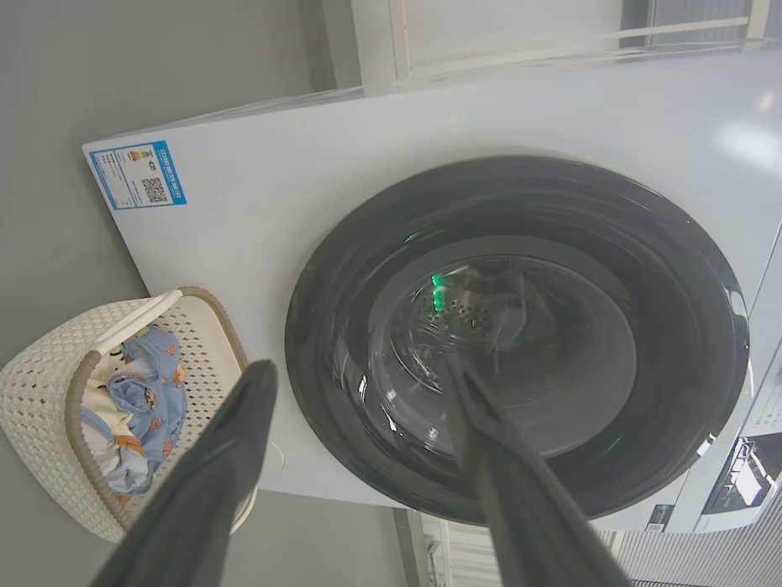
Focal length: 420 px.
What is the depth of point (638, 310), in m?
0.404
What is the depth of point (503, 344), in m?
0.508
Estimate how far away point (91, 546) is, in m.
0.467
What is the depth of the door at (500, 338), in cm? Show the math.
Actual size ≈ 44.4 cm
Edge pixels: (286, 354), (740, 322)
Apparent size = √((740 − 286)² + (354 − 322)²) = 455 px
Distance = focal length × actual size / apparent size = 420 × 44.4 / 455 = 41.0 cm
